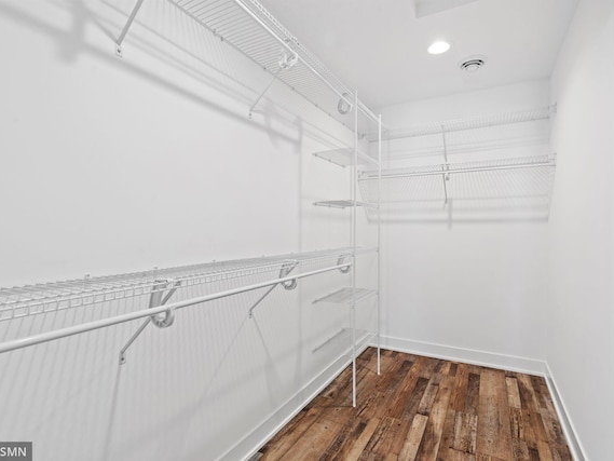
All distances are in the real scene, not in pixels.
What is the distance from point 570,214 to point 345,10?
5.33ft

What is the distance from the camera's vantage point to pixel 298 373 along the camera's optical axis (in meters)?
2.05

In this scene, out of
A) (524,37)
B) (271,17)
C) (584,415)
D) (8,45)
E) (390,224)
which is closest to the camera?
(8,45)

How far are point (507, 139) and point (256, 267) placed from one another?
94.4 inches

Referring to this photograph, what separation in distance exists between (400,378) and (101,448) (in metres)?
2.02

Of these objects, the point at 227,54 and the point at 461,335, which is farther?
the point at 461,335

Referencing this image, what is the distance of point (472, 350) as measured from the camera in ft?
8.92

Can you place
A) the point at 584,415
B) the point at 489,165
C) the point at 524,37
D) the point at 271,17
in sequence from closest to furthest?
the point at 271,17 < the point at 584,415 < the point at 524,37 < the point at 489,165

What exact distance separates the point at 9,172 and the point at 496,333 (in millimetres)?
3090

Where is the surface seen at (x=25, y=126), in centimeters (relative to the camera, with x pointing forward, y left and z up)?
(85, 74, 27)

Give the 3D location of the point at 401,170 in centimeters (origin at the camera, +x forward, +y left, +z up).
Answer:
(293, -86, 55)

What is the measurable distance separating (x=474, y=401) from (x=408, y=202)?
1623 mm

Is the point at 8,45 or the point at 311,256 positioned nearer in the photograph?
the point at 8,45

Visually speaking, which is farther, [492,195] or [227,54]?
[492,195]

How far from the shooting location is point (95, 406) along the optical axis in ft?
3.26

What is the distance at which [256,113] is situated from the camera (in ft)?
5.56

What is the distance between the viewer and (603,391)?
4.11 ft

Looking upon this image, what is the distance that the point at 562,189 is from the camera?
1993mm

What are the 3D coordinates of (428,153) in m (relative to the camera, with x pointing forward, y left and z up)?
(2.90, -1.09, 0.69)

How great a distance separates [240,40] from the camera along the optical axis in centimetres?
150

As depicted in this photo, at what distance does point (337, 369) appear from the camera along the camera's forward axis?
8.22 feet

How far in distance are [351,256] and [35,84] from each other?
194 centimetres

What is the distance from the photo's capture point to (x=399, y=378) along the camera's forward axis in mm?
2449
